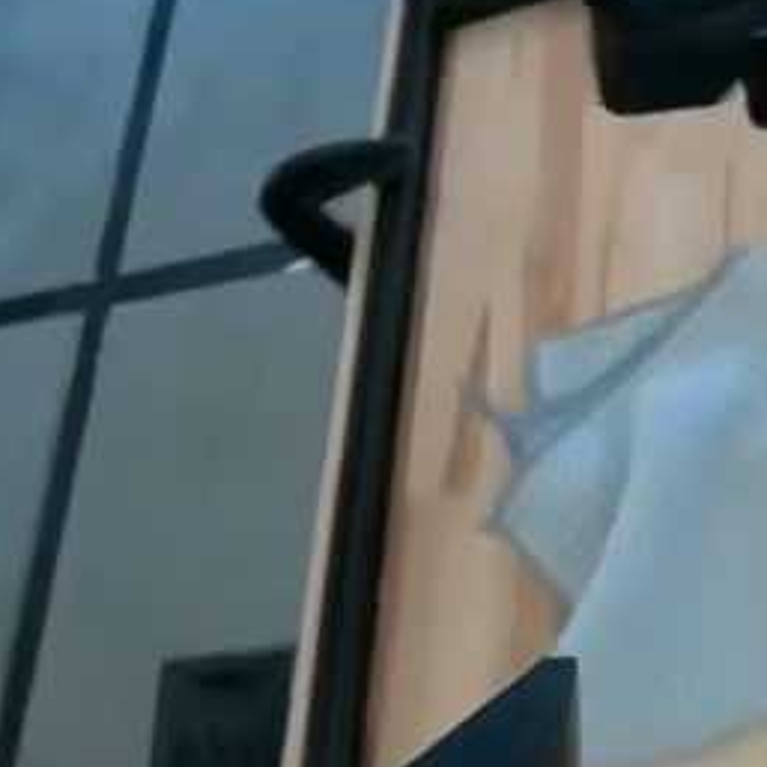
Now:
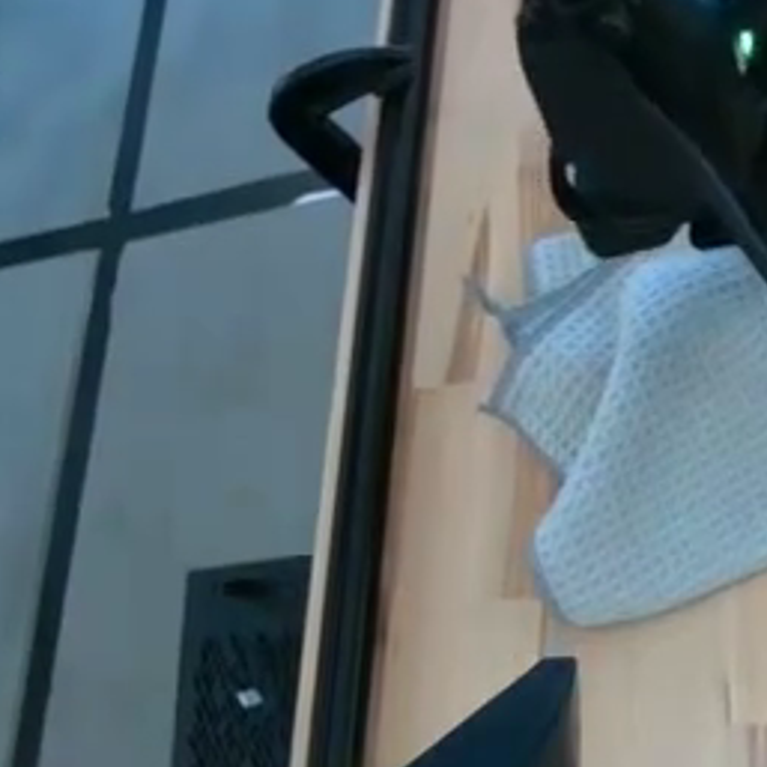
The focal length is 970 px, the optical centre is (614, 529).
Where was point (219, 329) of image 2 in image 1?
[204, 396]
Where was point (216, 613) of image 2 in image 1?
[191, 708]
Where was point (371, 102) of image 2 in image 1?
[368, 192]
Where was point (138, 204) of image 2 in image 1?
[126, 268]
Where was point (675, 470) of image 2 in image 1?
[692, 596]
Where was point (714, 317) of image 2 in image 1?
[736, 435]
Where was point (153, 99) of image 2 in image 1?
[145, 166]
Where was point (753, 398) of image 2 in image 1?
out of view
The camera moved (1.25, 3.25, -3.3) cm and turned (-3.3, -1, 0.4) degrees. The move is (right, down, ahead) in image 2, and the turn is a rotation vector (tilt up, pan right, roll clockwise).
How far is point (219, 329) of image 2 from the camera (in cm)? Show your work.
Same point in image 1: (204, 396)
Lens distortion: small
Corrected for the turn = (204, 396) rotated by (3.3, 1, -0.4) degrees = (219, 343)
Disparity in y = 343 - 329 = 14 px
Pixels from centre = 343 - 529 = -186 px
Depth = (focal length * move down - pixels from centre * move ahead) / disparity = (970 * 3.25 - (-186) * (-3.3)) / 14 = (3152.5 - 613.8) / 14 = 2538.7 / 14 = 181.3 cm
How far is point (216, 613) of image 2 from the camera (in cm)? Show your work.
Same point in image 1: (191, 708)
Lens distortion: small
Corrected for the turn = (191, 708) rotated by (3.3, 1, -0.4) degrees = (216, 653)
Disparity in y = 653 - 613 = 40 px
Pixels from centre = 653 - 529 = 124 px
Depth = (focal length * move down - pixels from centre * move ahead) / disparity = (970 * 3.25 - 124 * (-3.3)) / 40 = (3152.5 - (-409.2)) / 40 = 3561.7 / 40 = 89.0 cm
